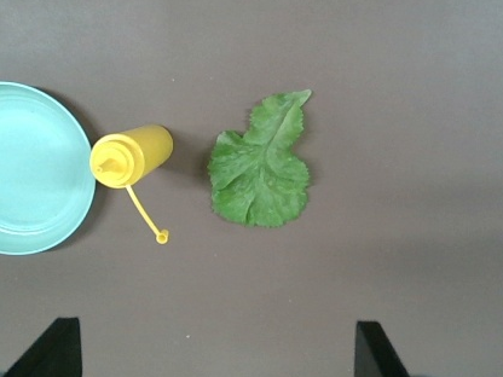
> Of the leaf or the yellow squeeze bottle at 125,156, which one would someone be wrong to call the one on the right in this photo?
the yellow squeeze bottle
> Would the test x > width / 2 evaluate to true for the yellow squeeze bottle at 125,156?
no
